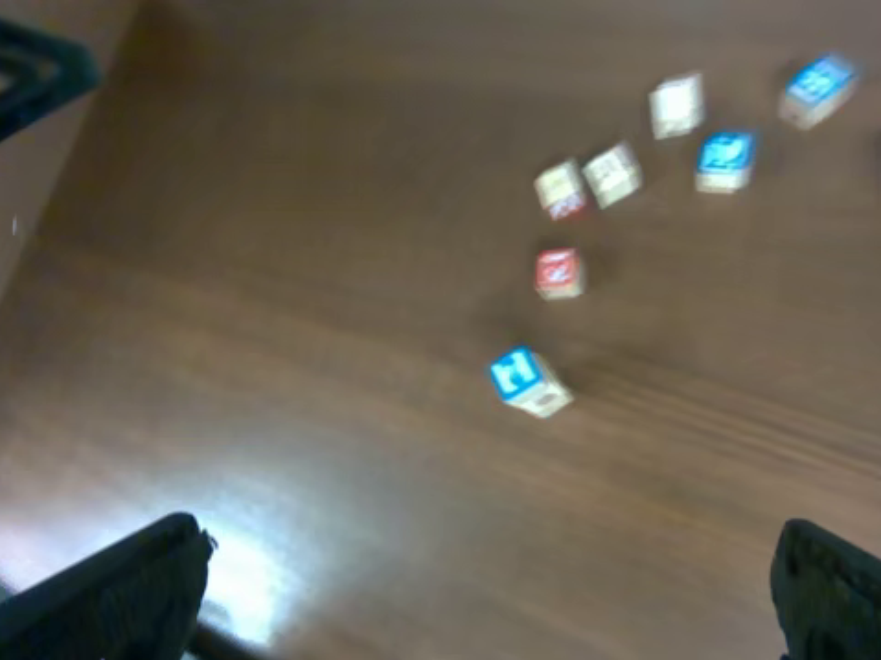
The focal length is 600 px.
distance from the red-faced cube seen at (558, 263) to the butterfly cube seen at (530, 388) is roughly 130 millimetres
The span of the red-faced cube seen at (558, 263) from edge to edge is 39 millimetres.
